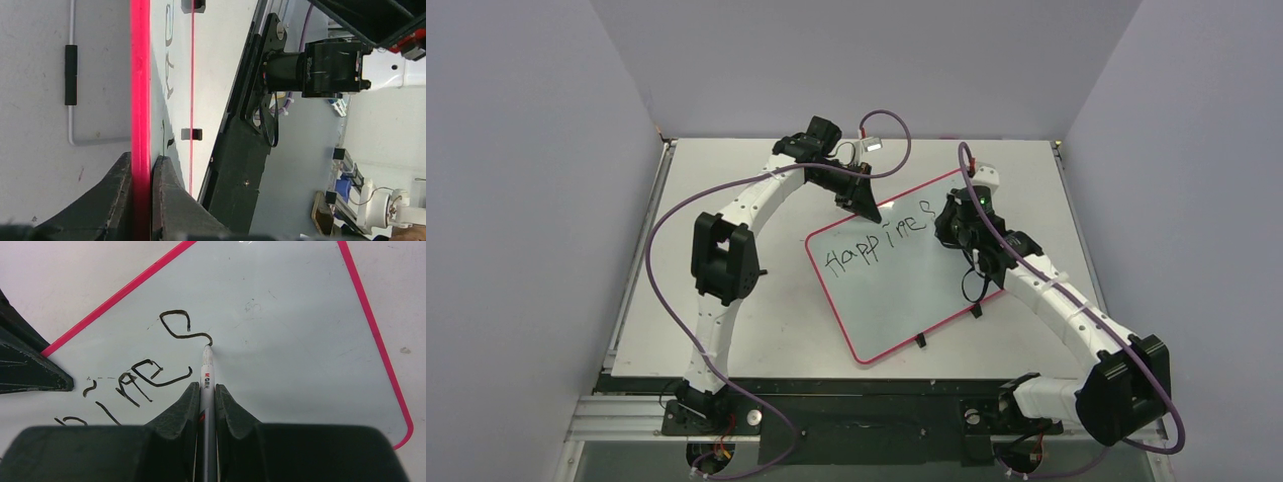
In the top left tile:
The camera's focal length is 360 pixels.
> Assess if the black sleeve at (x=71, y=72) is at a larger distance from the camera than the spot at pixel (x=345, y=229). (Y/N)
N
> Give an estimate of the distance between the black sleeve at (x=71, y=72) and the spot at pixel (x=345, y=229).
1.059 m
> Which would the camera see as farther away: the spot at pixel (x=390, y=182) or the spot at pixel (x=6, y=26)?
The spot at pixel (x=390, y=182)
